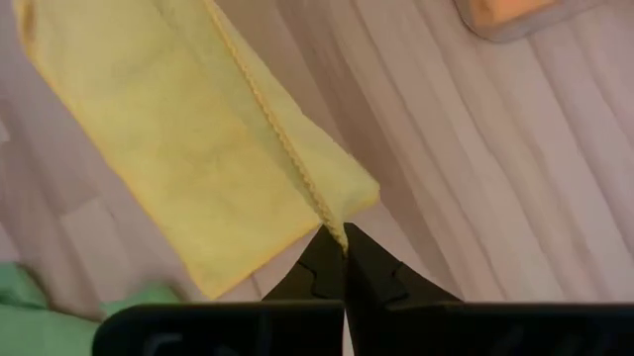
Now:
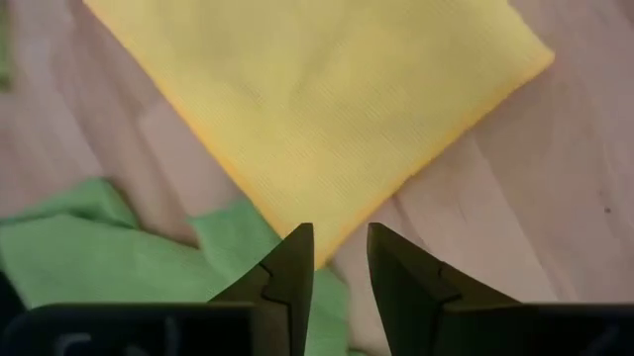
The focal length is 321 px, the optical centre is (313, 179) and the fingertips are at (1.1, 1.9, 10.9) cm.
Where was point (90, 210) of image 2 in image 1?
[0, 293]
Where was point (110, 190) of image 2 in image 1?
[24, 275]
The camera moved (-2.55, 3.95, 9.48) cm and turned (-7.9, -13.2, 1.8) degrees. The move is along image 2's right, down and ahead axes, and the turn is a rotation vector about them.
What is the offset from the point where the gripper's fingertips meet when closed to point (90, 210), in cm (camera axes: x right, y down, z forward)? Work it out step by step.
Match in image 1: (0, 293)
Lens distortion: small
With the camera's turn undone = (0, 293) rotated by (7.9, 13.2, -1.8) degrees = (129, 238)
Disparity in x = 129 − 90 = 39 px
Pixels from centre = 129 − 313 = -184 px
Depth = (focal length × move right − pixels from centre × move ahead) / disparity = (321 × (-2.55) − (-184) × 9.48) / 39 = (-818.55 − (-1744.32)) / 39 = 925.77 / 39 = 23.7 cm
Right of the camera ≈ -16.7 cm
Down from the camera ≈ 2.3 cm
From the fingertips = (right, down, depth) − fingertips = (-16.7, 2.3, 23.7) − (1.1, 1.9, 10.9) = (-17.8, 0.4, 12.8) cm
Between the fingers? no
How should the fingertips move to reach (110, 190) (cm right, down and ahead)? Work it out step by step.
Match in image 1: (24, 275)
Lens distortion: small
With the camera's turn undone = (24, 275) rotated by (7.9, 13.2, -1.8) degrees = (144, 224)
Disparity in x = 144 − 110 = 34 px
Pixels from centre = 144 − 313 = -169 px
Depth = (focal length × move right − pixels from centre × move ahead) / disparity = (321 × (-2.55) − (-169) × 9.48) / 34 = (-818.55 − (-1602.12)) / 34 = 783.57 / 34 = 23.0 cm
Right of the camera ≈ -14.7 cm
Down from the camera ≈ 0.8 cm
From the fingertips = (right, down, depth) − fingertips = (-14.7, 0.8, 23.0) − (1.1, 1.9, 10.9) = (-15.8, -1.1, 12.1) cm
Between the fingers? no
